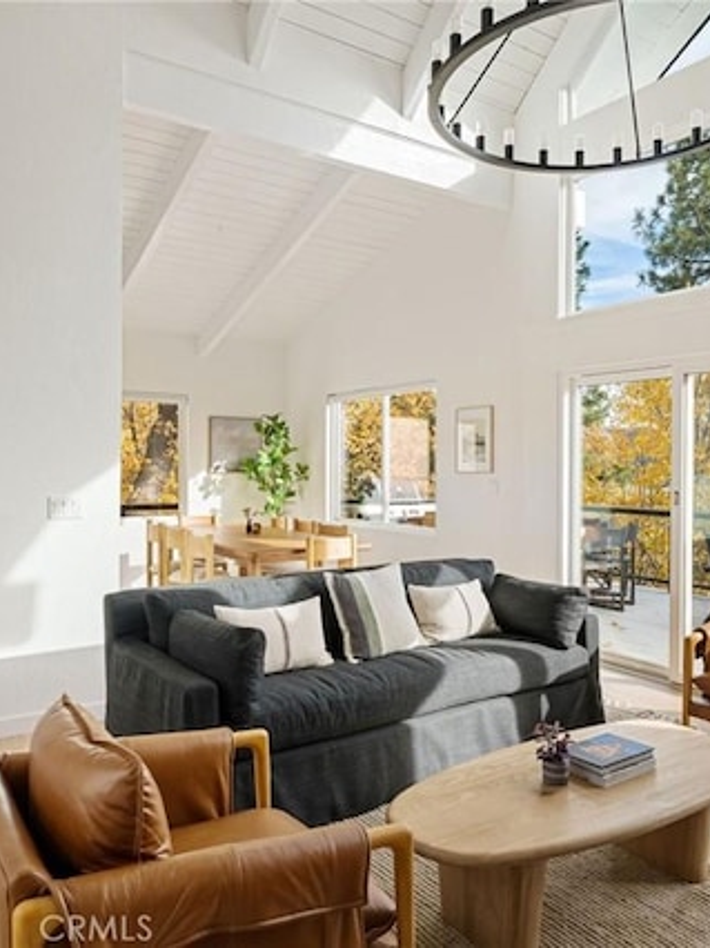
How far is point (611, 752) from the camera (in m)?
2.47
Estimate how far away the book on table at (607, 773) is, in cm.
240.2
